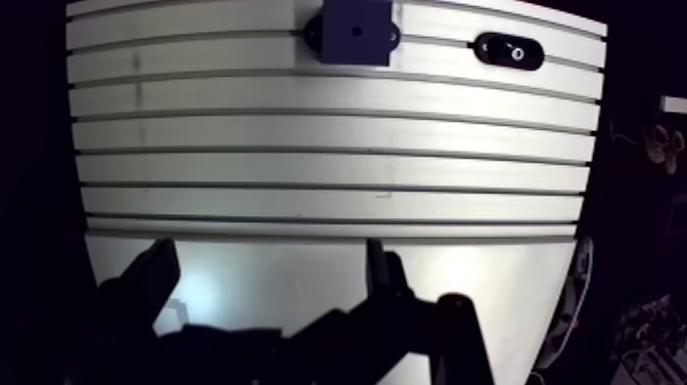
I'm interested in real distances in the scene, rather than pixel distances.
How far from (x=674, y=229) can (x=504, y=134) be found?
2.16 m

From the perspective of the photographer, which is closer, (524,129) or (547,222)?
(524,129)

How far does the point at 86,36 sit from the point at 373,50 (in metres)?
0.40

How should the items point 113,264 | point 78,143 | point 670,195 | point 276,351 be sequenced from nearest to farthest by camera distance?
point 276,351 < point 78,143 < point 113,264 < point 670,195

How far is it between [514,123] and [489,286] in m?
0.26

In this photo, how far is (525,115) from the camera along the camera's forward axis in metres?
0.50

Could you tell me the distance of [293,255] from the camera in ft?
1.81

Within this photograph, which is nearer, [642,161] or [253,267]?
[253,267]

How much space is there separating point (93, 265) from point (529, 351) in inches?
30.96

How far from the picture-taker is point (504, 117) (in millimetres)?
499

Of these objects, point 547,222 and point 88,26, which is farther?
point 547,222

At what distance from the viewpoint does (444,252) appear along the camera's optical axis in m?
0.56

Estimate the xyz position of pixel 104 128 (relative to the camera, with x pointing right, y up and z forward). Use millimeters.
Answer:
(-335, 106, 480)

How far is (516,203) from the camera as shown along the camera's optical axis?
0.55m

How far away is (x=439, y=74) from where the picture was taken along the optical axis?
47.7cm

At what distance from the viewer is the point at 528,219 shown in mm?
557

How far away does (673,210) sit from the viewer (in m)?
1.66

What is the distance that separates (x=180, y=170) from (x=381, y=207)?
0.28m

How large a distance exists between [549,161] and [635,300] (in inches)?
81.34

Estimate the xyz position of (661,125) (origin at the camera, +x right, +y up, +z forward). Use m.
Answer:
(1.569, 0.378, 1.400)

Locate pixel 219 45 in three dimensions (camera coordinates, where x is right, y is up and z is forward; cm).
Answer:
(-15.2, 19.9, 45.2)

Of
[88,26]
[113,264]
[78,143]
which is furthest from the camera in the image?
[113,264]

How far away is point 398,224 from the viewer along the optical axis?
1.806ft
